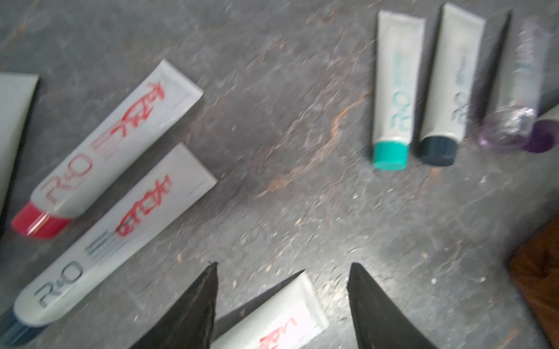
(1) In the gripper frame, where vertically is the white toothpaste tube @ [166, 95] compared with the gripper's line of pointing?
Solution: Up: 0.066 metres.
(2) How far does the camera sit from the white toothpaste tube @ [166, 95]?
Solution: 0.173 metres.
(3) How far do I shift left or right to line up with the white toothpaste tube @ [166, 95]?
Solution: Left: 0.101 metres.
